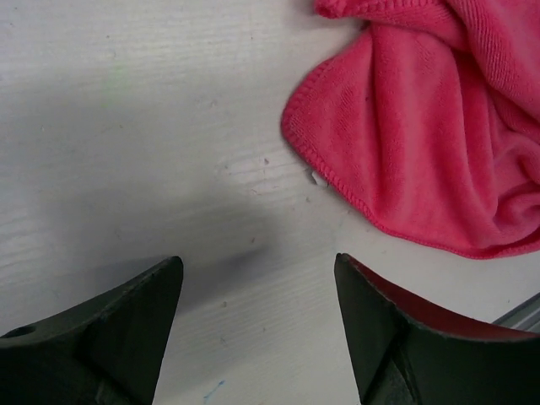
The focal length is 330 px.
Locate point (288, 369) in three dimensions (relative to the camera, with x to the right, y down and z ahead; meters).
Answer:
(0.008, 0.100, 0.199)

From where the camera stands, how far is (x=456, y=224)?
215 mm

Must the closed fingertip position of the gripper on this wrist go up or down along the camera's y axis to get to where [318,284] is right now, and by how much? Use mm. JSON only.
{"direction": "down", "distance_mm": 22}

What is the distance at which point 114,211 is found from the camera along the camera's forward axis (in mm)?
131

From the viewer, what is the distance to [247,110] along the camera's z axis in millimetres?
146

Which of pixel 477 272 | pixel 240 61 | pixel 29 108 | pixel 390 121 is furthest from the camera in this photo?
pixel 477 272

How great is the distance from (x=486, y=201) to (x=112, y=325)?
0.227 m

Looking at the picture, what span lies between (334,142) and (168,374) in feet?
0.463

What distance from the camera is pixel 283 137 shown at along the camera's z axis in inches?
6.18

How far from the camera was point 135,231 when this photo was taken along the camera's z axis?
137 mm

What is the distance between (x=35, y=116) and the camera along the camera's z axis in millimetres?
112

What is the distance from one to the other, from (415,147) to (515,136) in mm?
90

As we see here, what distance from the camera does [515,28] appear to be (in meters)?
0.164

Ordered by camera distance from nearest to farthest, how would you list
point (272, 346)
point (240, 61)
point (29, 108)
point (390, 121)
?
1. point (29, 108)
2. point (240, 61)
3. point (390, 121)
4. point (272, 346)

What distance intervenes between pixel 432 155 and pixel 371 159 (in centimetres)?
4.4

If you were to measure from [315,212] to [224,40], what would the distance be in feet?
0.306

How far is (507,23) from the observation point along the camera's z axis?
15.3 centimetres

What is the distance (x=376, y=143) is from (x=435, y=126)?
0.126ft

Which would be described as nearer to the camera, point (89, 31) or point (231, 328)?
point (89, 31)

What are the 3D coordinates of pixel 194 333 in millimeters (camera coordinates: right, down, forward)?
(-40, 64, 162)

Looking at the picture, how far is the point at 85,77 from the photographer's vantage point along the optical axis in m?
0.116

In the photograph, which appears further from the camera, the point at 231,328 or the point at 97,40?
the point at 231,328

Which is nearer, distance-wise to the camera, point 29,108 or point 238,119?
point 29,108

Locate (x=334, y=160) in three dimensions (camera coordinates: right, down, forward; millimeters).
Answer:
(29, -22, 164)

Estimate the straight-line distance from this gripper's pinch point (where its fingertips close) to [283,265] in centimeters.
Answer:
3.2

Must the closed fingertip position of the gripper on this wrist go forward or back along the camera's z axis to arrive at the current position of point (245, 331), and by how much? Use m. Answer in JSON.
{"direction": "forward", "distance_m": 0.028}

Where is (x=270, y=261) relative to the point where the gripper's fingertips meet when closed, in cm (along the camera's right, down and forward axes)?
(0.6, 0.5, 2.4)
